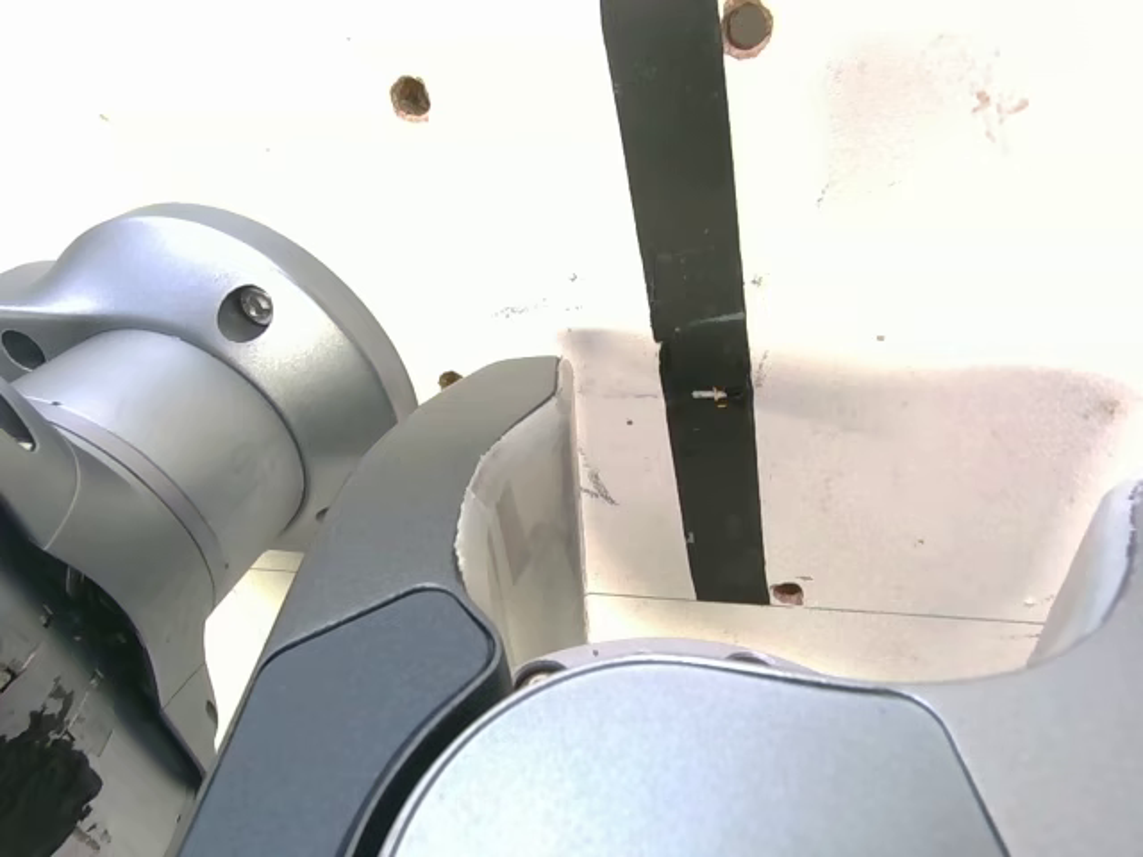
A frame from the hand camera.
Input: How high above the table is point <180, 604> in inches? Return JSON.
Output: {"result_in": 2.7}
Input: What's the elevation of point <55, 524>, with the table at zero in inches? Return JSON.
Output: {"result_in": 3.1}
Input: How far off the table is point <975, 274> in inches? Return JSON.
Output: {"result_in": 0.0}
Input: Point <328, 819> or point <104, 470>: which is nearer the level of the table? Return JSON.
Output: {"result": "point <104, 470>"}
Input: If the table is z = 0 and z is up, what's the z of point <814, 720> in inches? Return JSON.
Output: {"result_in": 4.0}
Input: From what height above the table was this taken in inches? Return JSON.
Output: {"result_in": 5.4}
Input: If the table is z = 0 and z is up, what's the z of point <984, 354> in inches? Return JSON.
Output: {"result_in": 0.0}
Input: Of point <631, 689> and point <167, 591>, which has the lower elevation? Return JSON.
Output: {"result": "point <167, 591>"}
